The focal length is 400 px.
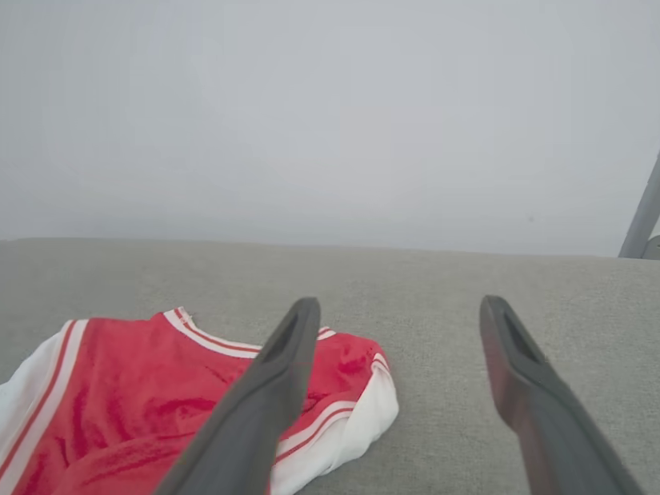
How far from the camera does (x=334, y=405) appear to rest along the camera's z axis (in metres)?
0.275

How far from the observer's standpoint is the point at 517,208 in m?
0.550

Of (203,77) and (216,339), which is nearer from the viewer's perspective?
(216,339)

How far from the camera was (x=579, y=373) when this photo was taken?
0.295 metres

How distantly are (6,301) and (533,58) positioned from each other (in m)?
0.661

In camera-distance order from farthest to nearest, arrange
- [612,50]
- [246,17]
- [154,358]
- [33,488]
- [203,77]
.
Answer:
[203,77] → [246,17] → [612,50] → [154,358] → [33,488]

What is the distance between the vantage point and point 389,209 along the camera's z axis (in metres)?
0.605

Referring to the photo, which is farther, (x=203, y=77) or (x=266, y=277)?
(x=203, y=77)

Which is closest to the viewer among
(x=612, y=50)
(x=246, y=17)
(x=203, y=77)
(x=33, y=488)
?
(x=33, y=488)

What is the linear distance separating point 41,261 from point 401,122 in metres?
0.494

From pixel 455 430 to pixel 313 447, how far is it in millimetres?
103

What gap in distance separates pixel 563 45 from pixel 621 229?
289 mm

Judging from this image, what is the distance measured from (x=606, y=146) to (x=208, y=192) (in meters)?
0.589

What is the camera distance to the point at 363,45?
46.8 centimetres

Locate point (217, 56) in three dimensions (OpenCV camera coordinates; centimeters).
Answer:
(-14.1, -24.2, 52.0)

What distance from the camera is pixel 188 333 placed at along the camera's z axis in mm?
383

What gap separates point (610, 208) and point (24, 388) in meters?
0.680

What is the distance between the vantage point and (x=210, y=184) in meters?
0.658

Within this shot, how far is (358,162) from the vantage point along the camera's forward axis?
1.864 ft

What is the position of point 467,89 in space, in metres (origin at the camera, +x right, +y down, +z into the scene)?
(0.170, -0.197, 0.467)

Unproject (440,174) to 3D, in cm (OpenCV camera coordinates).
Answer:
(15.8, -10.4, 54.8)

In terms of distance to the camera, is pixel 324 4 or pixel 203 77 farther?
pixel 203 77

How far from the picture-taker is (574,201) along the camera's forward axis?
0.521 metres
